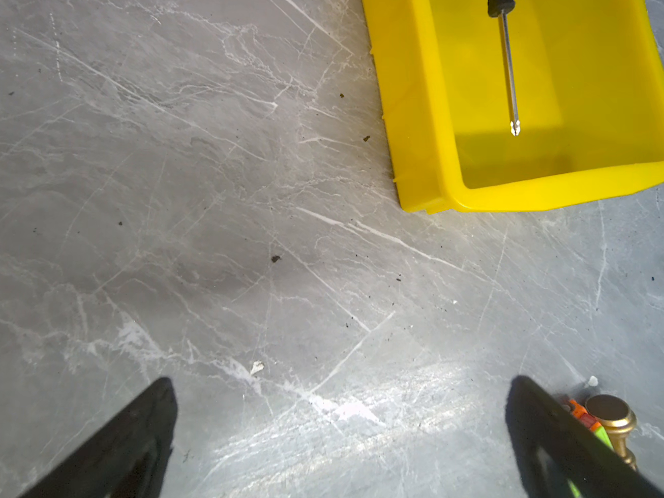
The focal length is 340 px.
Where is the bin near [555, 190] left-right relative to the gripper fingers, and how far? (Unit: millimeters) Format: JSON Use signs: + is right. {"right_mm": 112}
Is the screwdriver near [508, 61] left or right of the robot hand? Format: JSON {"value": "right"}
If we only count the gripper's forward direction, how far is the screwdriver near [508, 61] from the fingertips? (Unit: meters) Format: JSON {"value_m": 0.198}
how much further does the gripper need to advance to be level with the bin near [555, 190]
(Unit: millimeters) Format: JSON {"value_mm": 106}
